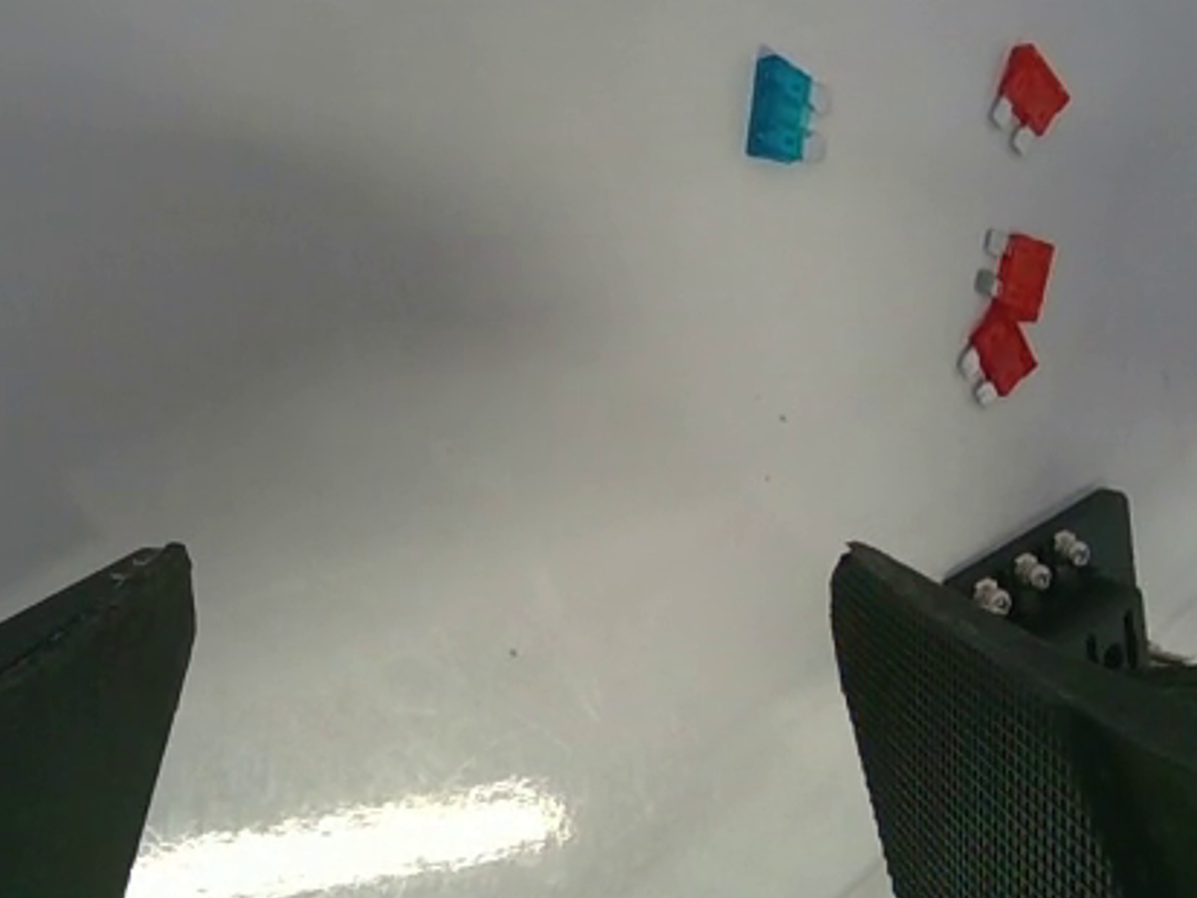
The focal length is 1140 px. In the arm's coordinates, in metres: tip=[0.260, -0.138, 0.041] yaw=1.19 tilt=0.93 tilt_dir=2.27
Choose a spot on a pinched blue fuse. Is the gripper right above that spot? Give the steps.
Pinched blue fuse: pixel (783, 108)
Spot straight below the gripper: (349, 521)
Error right in the image ≈ 0.090 m
Error up in the image ≈ 0.072 m
Image right, in the arm's axes = (cos(yaw), sin(yaw)) = (cos(1.19), sin(1.19)) = (0.372, 0.928)
Image up, in the arm's axes = (-sin(yaw), cos(yaw)) = (-0.928, 0.372)
Move = error right × image right + error up × image up = 0.090 × (0.372, 0.928) + 0.072 × (-0.928, 0.372) = (-0.033, 0.110) m
Goal = tip + move = (0.260, -0.138) + (-0.033, 0.110) = (0.227, -0.028) m
Length of the move = √((-0.033)² + 0.110²) = 0.115 m
Lined up (within 0.02 m)? 0.115 ≥ 0.02, so no
